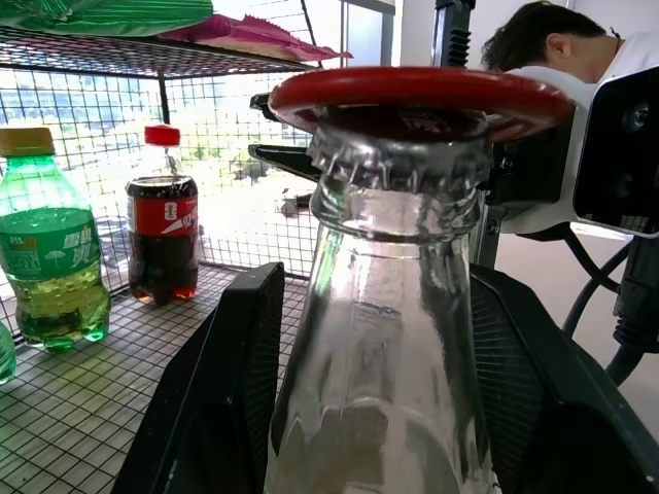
Taking depth into account, the point at [540, 211] and the point at [76, 469] are 0.260m apart.
Taking depth into account, the point at [34, 244] and the point at [519, 130] are 0.309m apart.
Taking depth into account, the point at [338, 219] and the point at [460, 252] are 0.023m apart.
The depth of the point at [138, 214] exceeds that of the point at [460, 252] by 0.280m.
From the viewpoint of this photo, the point at [34, 244] is 0.272m away.
